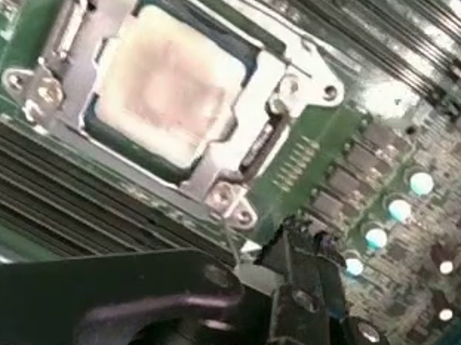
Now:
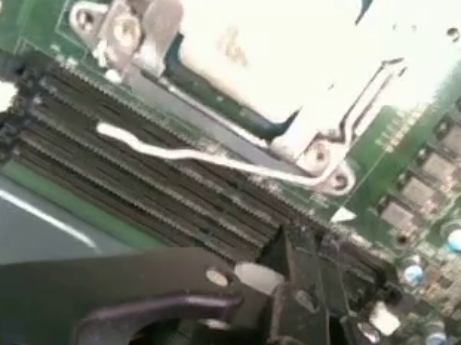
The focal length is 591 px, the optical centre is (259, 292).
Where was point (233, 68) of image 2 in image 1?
[143, 122]
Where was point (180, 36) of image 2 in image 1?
[96, 95]
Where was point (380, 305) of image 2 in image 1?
hidden
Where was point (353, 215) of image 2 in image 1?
[259, 246]
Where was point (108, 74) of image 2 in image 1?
[37, 127]
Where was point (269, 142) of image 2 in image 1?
[178, 184]
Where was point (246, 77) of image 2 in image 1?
[154, 130]
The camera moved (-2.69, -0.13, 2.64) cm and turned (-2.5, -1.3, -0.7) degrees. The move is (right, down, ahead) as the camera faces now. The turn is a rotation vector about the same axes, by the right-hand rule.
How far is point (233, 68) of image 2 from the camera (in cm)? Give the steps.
Match in image 1: (143, 122)
Lens distortion: small
Corrected for the turn = (143, 122) rotated by (2.5, 1.3, 0.7) degrees = (158, 93)
Disparity in x = 158 - 233 = -75 px
Pixels from centre = 158 - 259 = -101 px
Depth = (focal length × move right - pixels from centre × move ahead) / disparity = (591 × (-2.69) - (-101) × 2.64) / (-75) = (-1589.79 - (-266.64)) / (-75) = -1323.15 / (-75) = 17.6 cm
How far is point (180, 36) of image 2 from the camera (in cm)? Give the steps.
Match in image 1: (96, 95)
Lens distortion: small
Corrected for the turn = (96, 95) rotated by (2.5, 1.3, 0.7) degrees = (110, 65)
Disparity in x = 110 - 180 = -70 px
Pixels from centre = 110 - 259 = -149 px
Depth = (focal length × move right - pixels from centre × move ahead) / disparity = (591 × (-2.69) - (-149) × 2.64) / (-70) = (-1589.79 - (-393.36)) / (-70) = -1196.43 / (-70) = 17.1 cm
